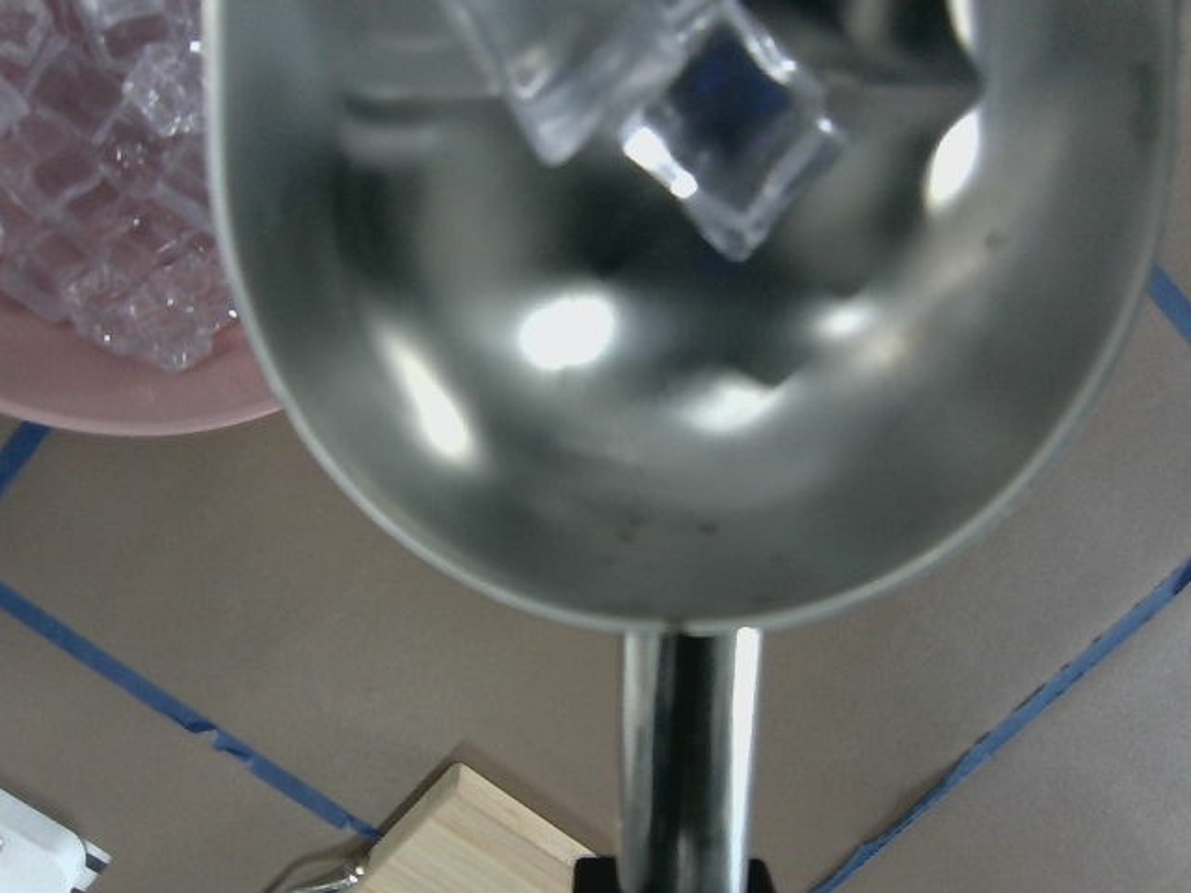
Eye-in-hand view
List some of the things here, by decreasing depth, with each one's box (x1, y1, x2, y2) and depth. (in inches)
wooden block: [361, 765, 590, 893]; 14.5 in
white plastic object: [0, 791, 108, 893]; 14.2 in
clear plastic ice cube: [0, 233, 89, 322]; 9.7 in
pink bowl: [0, 300, 279, 435]; 9.6 in
clear plastic ice cube: [153, 136, 214, 233]; 9.5 in
clear plastic ice cube: [0, 188, 41, 259]; 9.4 in
clear plastic ice cube: [97, 110, 167, 195]; 9.4 in
clear plastic ice cube: [28, 141, 100, 208]; 9.3 in
clear plastic ice cube: [123, 43, 205, 138]; 9.0 in
clear plastic ice cube: [26, 43, 121, 138]; 9.0 in
clear plastic ice cube: [0, 80, 30, 138]; 9.0 in
clear plastic ice cube: [620, 4, 841, 260]; 4.5 in
clear plastic ice cube: [445, 0, 683, 166]; 4.5 in

